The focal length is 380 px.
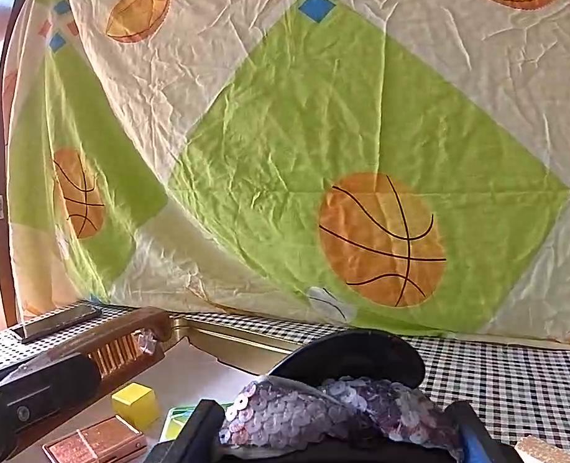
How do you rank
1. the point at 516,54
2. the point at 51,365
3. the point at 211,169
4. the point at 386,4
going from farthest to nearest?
1. the point at 211,169
2. the point at 386,4
3. the point at 516,54
4. the point at 51,365

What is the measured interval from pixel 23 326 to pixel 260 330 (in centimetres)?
40.6

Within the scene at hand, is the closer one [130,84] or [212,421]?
[212,421]

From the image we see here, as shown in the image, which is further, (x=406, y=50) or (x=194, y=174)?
(x=194, y=174)

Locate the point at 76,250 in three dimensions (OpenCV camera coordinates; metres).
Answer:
(-0.376, 0.017, 0.615)

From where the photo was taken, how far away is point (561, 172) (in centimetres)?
35.5

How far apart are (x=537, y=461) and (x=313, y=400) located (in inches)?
6.78

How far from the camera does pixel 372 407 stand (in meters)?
0.088

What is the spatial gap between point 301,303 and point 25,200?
1.962ft

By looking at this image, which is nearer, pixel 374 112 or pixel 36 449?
pixel 36 449

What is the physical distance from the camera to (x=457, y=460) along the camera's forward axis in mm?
78

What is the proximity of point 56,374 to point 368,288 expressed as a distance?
1.253 ft

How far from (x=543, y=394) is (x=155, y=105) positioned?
61.2 centimetres

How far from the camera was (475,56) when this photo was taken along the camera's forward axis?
14.96 inches

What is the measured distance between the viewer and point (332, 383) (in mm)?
97

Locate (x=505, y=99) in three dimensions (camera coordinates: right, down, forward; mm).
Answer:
(245, -166, 372)

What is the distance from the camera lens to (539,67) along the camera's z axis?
35.3 cm

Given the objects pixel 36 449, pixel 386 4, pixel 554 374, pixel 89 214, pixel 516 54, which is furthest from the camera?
pixel 89 214

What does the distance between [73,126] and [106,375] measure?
23.76 inches

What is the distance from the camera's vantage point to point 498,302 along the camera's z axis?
0.393 m

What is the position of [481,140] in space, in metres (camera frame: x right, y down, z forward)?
(0.217, -0.113, 0.387)

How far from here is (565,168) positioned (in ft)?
1.157

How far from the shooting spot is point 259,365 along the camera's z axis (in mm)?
356
